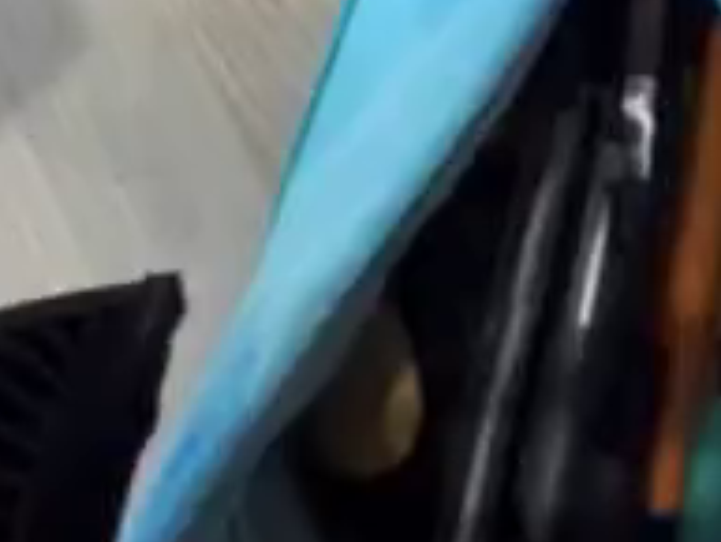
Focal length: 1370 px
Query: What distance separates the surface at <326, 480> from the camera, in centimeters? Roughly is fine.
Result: Estimated at 28cm.
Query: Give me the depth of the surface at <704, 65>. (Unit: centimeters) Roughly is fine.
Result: Its depth is about 25cm.
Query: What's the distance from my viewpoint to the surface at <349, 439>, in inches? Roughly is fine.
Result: 11in.
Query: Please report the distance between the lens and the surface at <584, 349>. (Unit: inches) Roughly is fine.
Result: It's 10in away.
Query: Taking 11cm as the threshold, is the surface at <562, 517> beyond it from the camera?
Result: yes
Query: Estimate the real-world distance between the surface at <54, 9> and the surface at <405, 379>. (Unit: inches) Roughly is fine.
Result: I'd say 5in.
